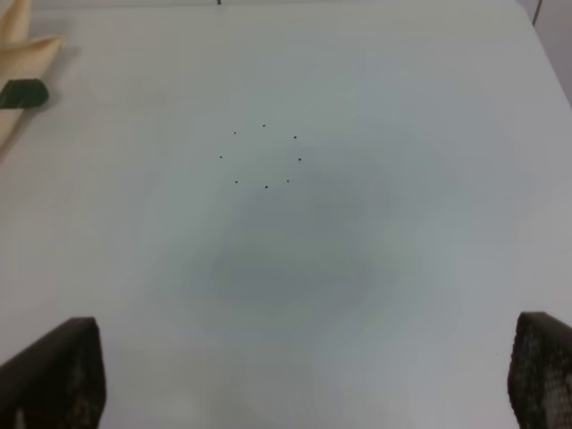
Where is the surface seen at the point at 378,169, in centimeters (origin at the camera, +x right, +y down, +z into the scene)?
(7.4, -3.8, 44.6)

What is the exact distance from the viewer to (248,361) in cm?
34.3

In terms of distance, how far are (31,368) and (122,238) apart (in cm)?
32.3

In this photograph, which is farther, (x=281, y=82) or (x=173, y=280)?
(x=281, y=82)

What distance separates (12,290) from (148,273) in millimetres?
94

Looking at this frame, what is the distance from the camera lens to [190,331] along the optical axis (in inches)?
14.10

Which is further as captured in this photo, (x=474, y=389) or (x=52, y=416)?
(x=474, y=389)

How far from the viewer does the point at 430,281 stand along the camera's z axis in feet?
1.229

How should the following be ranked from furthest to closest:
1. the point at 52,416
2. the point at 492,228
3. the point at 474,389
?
the point at 492,228
the point at 474,389
the point at 52,416

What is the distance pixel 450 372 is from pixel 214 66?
14.51 inches

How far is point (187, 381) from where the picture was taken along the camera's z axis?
0.336 meters

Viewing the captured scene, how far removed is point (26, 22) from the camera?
1.840ft

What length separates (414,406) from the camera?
1.053 ft

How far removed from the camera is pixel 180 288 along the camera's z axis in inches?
14.96

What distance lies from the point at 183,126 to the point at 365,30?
0.748 ft

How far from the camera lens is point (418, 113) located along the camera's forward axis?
0.488 m

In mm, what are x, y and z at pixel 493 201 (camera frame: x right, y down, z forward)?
(157, -11, 418)
